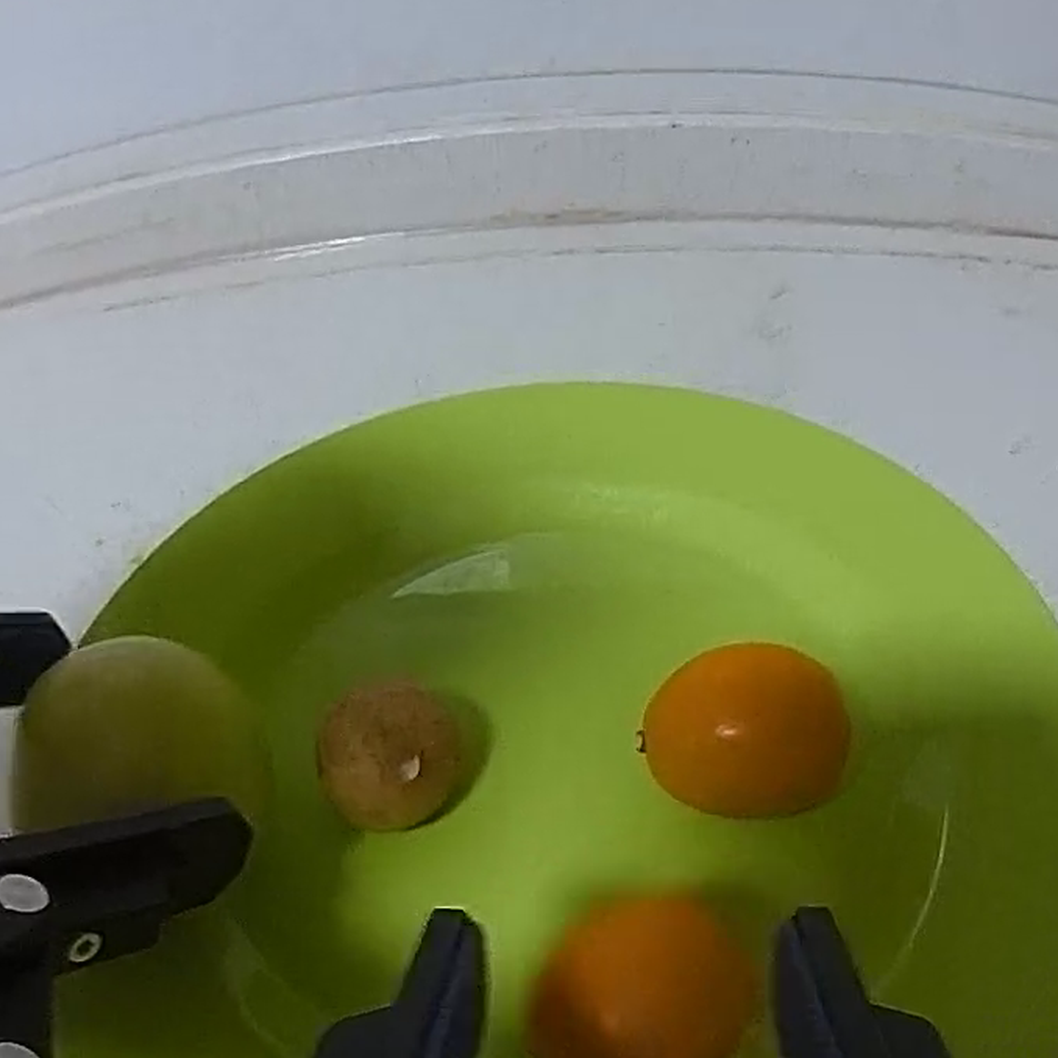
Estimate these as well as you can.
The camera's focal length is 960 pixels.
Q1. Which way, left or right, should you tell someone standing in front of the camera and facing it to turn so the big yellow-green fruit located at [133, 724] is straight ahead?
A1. Right.

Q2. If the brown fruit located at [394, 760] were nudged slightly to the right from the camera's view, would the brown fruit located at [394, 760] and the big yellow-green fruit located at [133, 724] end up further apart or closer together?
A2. Further apart.

